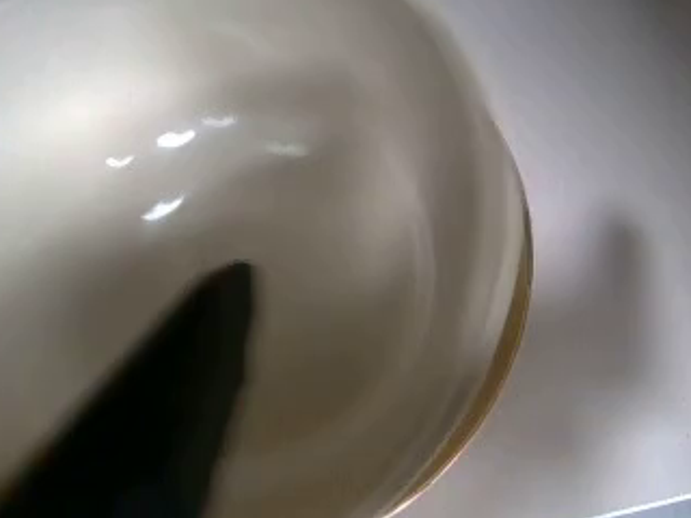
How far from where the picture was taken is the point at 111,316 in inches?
7.26

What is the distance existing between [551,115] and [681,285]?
6.6 cm

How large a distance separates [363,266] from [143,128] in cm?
6.0

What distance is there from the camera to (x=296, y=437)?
171mm

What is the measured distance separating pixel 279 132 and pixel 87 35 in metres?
0.04

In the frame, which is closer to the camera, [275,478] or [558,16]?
[275,478]

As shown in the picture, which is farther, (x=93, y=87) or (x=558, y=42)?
(x=558, y=42)

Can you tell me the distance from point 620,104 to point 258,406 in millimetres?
136

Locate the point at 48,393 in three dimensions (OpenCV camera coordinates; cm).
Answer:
(-6.8, 3.2, 17.6)

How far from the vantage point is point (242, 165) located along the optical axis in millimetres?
180

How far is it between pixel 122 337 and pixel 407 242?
75 millimetres

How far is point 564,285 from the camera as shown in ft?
0.65

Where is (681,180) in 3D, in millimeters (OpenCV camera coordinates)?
(96, -23, 193)

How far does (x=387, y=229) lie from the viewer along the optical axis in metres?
0.17

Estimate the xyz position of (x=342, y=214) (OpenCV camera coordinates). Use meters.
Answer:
(0.000, -0.011, 0.174)

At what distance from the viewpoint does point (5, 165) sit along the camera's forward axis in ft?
0.56

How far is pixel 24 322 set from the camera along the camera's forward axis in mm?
178

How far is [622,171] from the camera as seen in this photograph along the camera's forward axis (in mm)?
200

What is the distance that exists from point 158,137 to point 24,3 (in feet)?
0.12

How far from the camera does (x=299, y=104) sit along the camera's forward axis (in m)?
0.17
